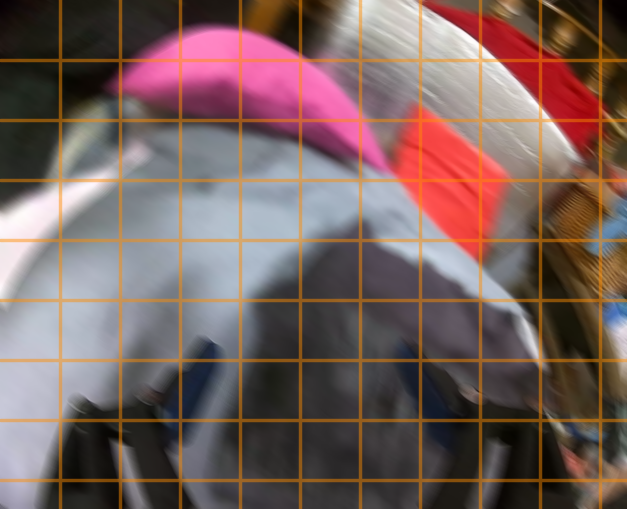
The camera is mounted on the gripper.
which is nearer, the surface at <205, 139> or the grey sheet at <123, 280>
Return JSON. {"answer": "grey sheet at <123, 280>"}
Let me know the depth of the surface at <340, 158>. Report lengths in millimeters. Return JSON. {"answer_mm": 417}
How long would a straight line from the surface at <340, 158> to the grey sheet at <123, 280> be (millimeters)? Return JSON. {"answer_mm": 373}
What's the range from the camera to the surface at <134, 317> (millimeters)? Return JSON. {"answer_mm": 171}
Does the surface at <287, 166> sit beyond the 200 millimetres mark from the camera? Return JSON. {"answer": true}
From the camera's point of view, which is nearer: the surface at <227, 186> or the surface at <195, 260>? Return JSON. {"answer": "surface at <195, 260>"}
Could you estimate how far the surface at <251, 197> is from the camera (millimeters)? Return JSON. {"answer_mm": 346}
